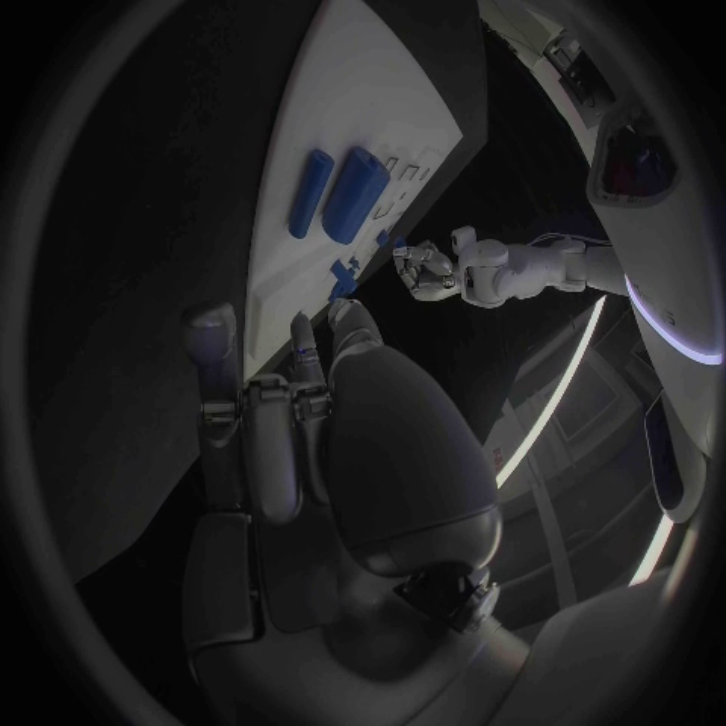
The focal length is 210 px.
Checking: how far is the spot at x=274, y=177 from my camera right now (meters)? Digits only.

0.083

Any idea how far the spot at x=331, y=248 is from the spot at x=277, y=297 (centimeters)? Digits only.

8.2

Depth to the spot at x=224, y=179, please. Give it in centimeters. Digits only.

6.3

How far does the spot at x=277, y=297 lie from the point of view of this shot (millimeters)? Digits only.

171

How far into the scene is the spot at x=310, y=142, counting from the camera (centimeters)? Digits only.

8.2

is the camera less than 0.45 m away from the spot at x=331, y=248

yep

